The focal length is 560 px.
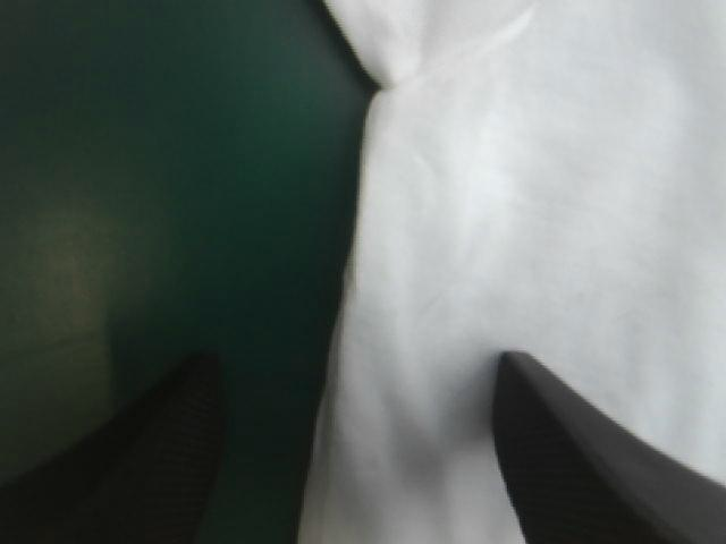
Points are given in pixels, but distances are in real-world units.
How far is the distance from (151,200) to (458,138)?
66 mm

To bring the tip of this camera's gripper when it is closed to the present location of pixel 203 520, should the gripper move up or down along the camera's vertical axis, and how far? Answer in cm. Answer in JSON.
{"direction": "down", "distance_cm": 3.3}

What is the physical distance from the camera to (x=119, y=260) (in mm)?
121

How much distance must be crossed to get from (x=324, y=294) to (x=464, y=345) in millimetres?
32

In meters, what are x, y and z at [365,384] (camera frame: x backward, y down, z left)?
(-0.120, 0.030, -0.002)

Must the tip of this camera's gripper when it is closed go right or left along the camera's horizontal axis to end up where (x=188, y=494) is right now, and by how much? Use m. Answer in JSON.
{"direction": "left", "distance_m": 0.031}

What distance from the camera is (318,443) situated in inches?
5.08

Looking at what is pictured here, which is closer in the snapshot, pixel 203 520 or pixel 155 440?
pixel 155 440

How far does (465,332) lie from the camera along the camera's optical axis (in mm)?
121

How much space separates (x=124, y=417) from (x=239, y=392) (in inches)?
1.63

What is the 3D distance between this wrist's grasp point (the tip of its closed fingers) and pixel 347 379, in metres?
0.005

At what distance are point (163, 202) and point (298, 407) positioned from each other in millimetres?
55

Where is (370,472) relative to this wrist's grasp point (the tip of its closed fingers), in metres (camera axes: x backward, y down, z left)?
(-0.004, 0.019, -0.001)

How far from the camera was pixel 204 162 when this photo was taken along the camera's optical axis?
120 millimetres

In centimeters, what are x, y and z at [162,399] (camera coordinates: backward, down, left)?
(-9.4, 2.6, 3.2)

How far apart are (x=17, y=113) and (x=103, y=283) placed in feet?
0.126

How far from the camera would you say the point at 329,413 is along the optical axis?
0.407ft

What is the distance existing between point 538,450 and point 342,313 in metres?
0.047

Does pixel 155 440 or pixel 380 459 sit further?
pixel 380 459

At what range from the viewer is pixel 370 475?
0.408ft

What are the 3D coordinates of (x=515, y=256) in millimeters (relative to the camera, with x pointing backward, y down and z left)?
(-122, 3, -34)

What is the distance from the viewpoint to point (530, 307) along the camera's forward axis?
0.123 m

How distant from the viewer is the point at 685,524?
6.1cm

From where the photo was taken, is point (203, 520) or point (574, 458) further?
point (203, 520)

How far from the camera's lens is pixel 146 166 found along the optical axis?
0.119 m
